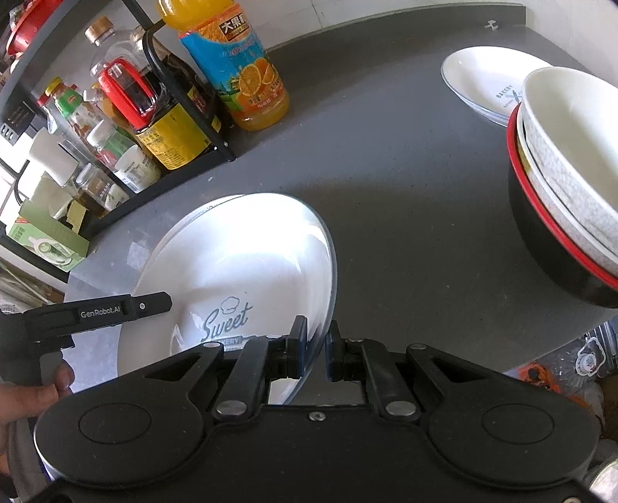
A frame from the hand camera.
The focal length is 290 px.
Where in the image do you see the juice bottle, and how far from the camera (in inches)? (240, 74), 11 in
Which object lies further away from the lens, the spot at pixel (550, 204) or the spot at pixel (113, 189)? The spot at pixel (113, 189)
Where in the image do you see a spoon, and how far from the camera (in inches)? I can't find the spoon in this picture.
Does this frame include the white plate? Yep
